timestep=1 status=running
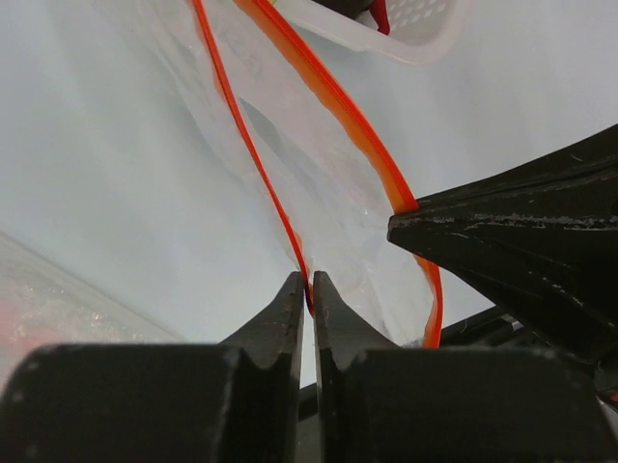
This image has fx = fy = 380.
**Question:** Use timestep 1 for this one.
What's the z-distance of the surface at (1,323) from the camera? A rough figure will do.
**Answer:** roughly 32 centimeters

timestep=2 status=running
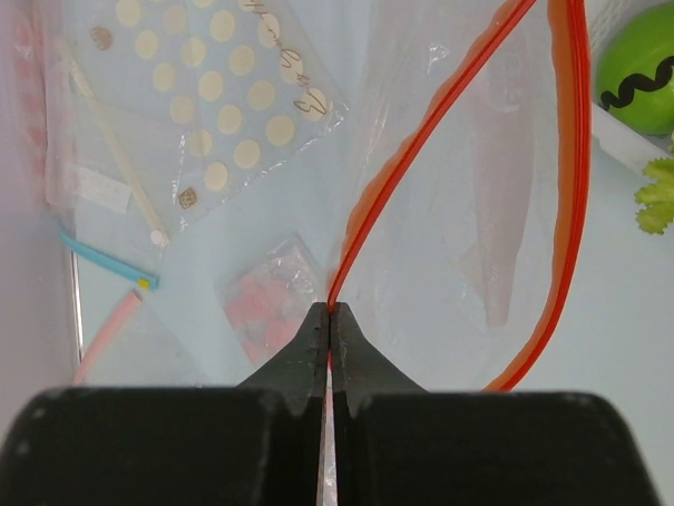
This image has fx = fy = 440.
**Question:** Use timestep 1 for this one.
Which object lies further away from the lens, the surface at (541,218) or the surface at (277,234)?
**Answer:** the surface at (277,234)

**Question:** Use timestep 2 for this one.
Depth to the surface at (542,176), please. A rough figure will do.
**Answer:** roughly 36 centimeters

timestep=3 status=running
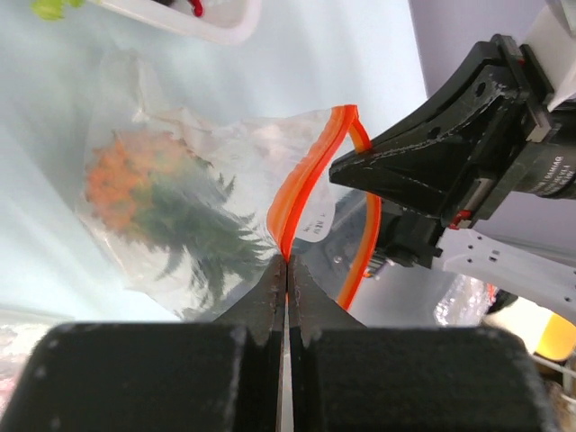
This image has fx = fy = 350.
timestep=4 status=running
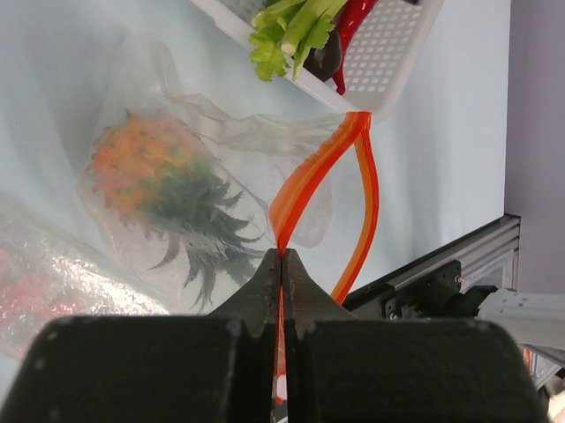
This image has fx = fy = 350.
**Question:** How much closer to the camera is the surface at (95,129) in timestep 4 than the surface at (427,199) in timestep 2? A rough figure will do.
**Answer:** 5 centimeters

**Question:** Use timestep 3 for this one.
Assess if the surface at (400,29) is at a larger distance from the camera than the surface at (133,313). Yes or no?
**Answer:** yes

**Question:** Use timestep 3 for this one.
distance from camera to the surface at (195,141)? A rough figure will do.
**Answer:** roughly 39 centimeters

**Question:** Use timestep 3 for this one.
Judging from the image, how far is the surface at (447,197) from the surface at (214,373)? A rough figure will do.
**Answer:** roughly 22 centimeters

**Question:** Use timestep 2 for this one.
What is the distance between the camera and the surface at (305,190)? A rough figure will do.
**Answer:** roughly 43 centimeters

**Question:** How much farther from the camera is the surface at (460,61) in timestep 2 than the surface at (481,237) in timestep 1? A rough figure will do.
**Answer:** 24 centimeters

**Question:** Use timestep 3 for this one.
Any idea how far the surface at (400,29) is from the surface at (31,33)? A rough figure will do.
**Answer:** roughly 53 centimeters

